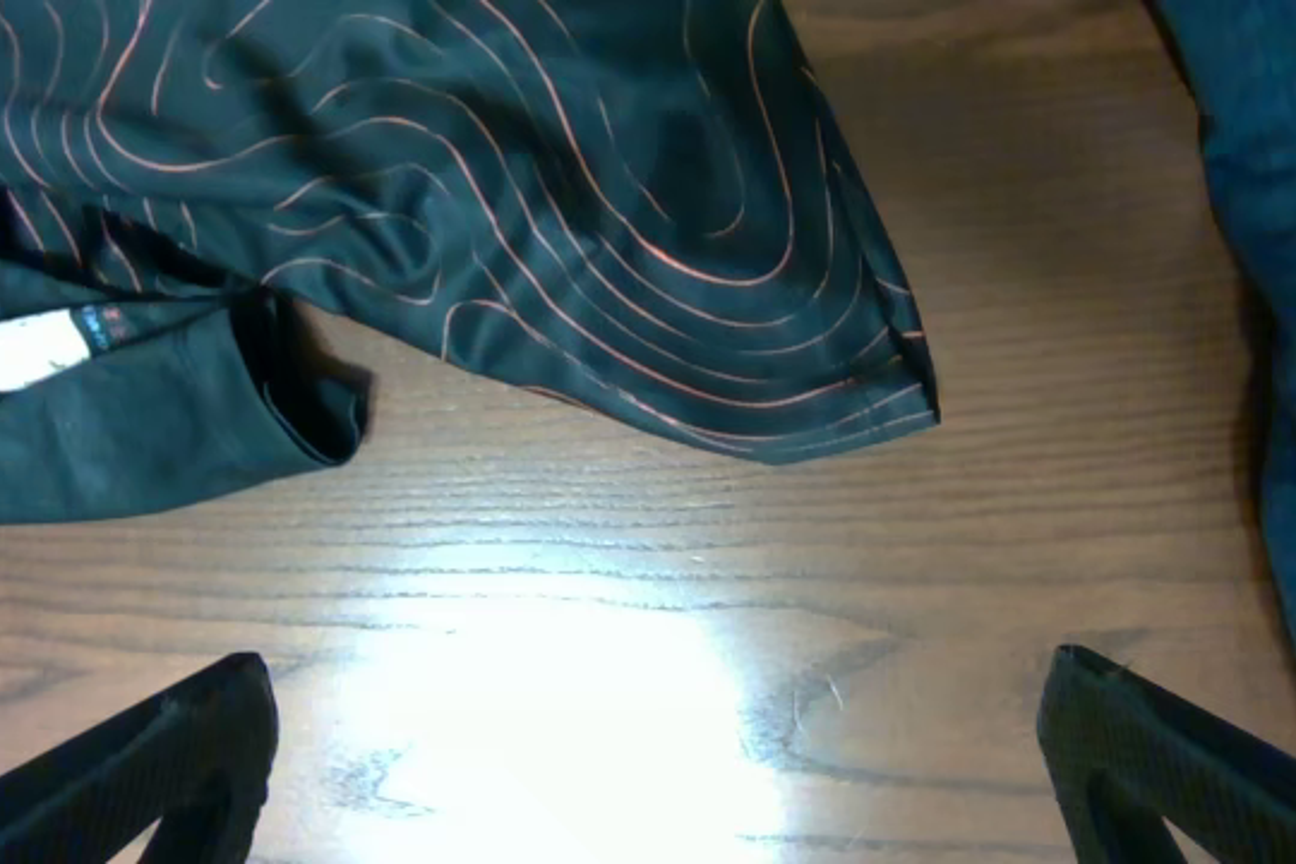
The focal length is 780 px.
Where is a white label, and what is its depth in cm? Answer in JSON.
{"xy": [20, 351], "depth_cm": 25.2}
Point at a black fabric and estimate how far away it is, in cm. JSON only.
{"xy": [538, 178], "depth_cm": 23.8}
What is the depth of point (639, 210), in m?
0.238
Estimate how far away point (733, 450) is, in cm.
24.6
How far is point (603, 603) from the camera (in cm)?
25.4
